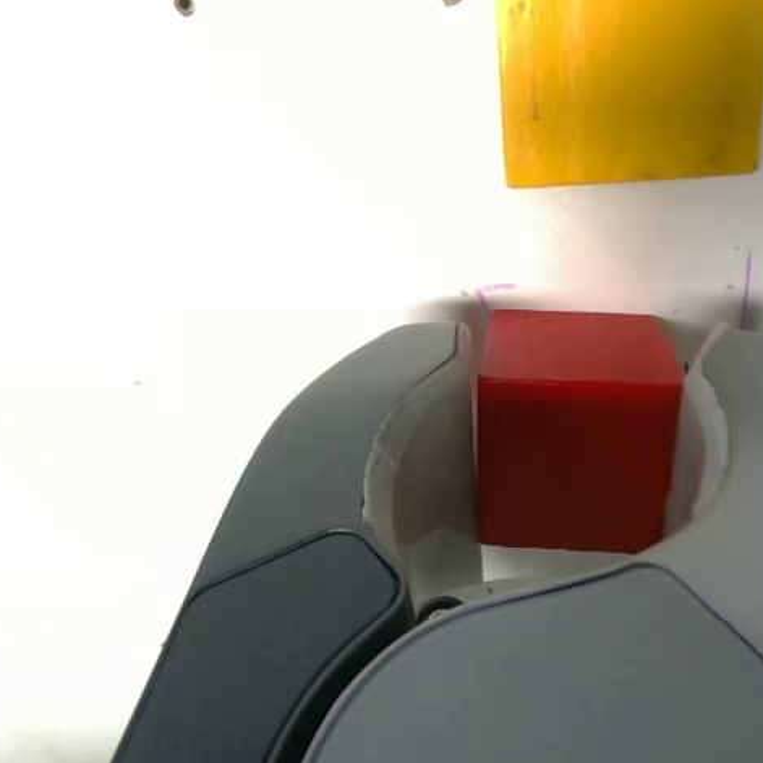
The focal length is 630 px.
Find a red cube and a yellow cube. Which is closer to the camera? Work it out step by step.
Red cube: at (577, 428), depth ≈ 11.8 cm
Yellow cube: at (630, 88), depth ≈ 9.6 cm
Compare the depths: 9.6 < 11.8
Answer: yellow cube
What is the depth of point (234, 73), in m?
0.14
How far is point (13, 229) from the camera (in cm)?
16.0
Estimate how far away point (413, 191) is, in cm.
14.5
